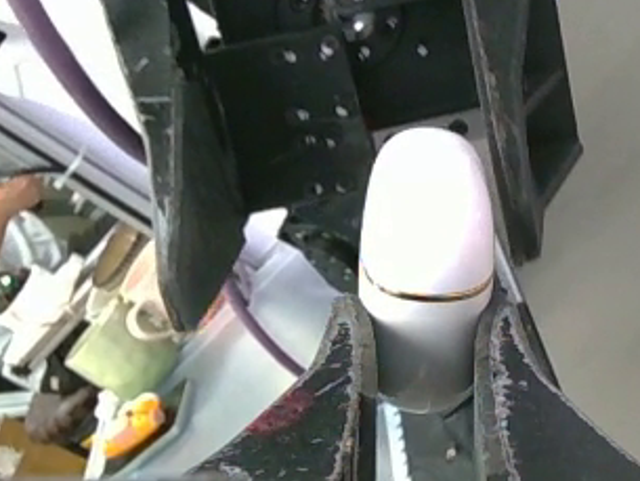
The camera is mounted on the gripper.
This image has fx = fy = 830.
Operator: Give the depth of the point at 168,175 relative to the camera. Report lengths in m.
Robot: 0.190 m
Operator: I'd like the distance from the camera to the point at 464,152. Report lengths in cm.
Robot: 14.1 cm
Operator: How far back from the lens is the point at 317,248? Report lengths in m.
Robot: 0.508 m
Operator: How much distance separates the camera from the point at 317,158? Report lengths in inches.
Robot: 9.5 in
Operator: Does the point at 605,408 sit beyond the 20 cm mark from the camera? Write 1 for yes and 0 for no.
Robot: 1
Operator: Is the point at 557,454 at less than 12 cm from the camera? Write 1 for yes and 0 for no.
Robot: 1
